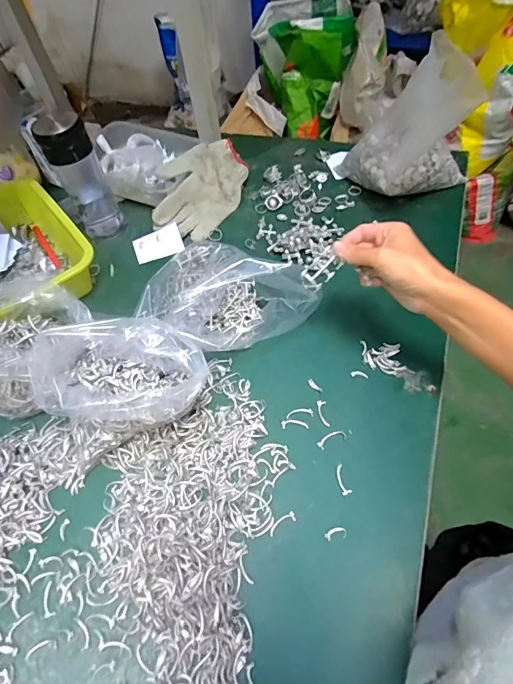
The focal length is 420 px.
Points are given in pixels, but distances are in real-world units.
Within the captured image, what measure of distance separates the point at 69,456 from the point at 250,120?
54.26 inches

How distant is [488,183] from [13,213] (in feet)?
4.882

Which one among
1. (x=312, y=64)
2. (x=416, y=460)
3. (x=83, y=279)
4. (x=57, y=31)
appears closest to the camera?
(x=416, y=460)

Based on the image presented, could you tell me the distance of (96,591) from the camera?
39.6 centimetres

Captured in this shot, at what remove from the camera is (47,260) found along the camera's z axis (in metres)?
0.620

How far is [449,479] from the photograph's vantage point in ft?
3.727

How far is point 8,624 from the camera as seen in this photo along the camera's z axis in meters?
0.389

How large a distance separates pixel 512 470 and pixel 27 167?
4.328 feet

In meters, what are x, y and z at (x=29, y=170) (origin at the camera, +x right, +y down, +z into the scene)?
(-0.400, -0.302, 0.738)

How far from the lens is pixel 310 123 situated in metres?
1.519

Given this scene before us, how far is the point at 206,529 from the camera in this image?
408mm

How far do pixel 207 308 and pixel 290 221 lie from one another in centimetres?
22.1

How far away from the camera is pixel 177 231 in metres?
0.661

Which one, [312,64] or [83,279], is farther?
[312,64]

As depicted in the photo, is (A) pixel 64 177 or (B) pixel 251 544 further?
(A) pixel 64 177

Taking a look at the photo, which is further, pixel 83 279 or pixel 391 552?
pixel 83 279

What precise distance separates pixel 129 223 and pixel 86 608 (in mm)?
551

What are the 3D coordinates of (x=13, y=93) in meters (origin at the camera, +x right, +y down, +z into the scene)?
(-0.402, -0.412, 0.693)

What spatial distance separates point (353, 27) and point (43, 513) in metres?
1.635

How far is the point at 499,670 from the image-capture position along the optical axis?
0.212 metres

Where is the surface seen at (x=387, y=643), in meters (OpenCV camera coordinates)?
(0.111, 0.256, 0.356)

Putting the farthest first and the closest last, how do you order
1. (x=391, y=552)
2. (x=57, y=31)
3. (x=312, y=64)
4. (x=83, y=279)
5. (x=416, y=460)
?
1. (x=57, y=31)
2. (x=312, y=64)
3. (x=83, y=279)
4. (x=416, y=460)
5. (x=391, y=552)

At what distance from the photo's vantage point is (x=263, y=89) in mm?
1537
